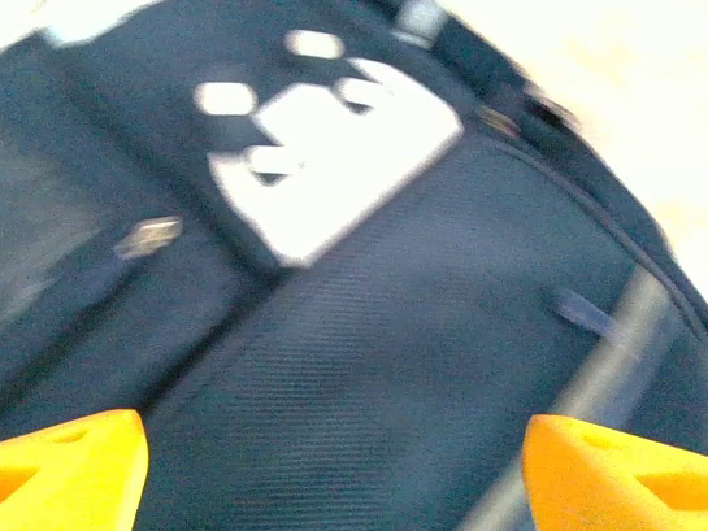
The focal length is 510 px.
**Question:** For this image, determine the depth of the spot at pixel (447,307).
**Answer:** 20 centimetres

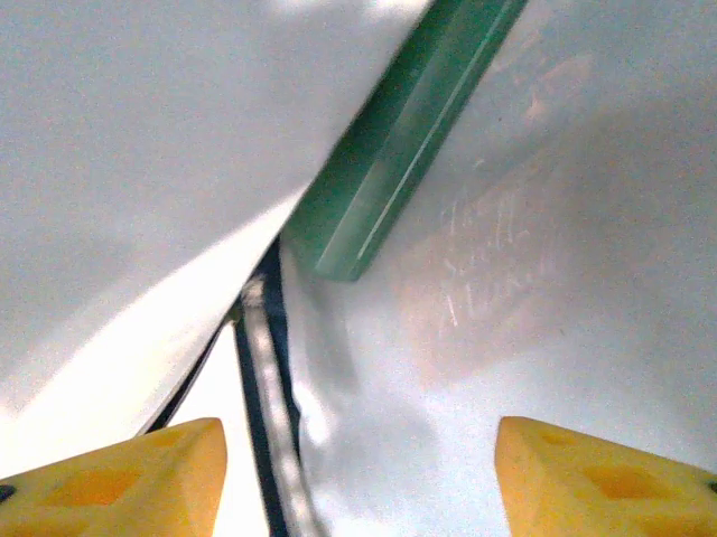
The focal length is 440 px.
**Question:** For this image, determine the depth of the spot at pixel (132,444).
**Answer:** 8 centimetres

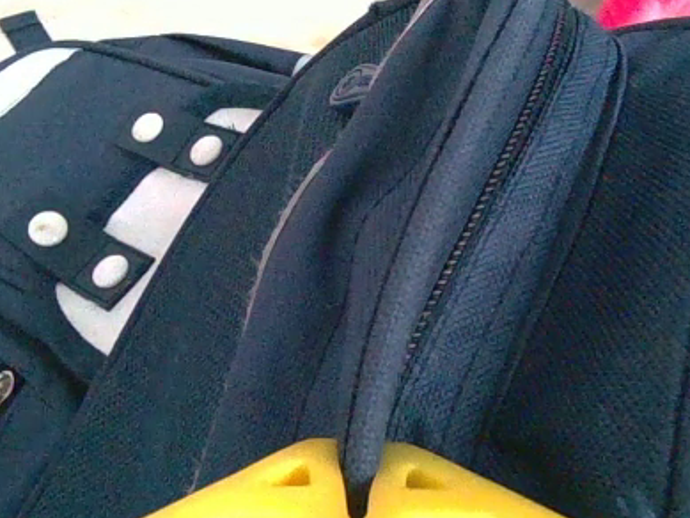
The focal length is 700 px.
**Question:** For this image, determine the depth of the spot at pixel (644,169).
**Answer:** 10 centimetres

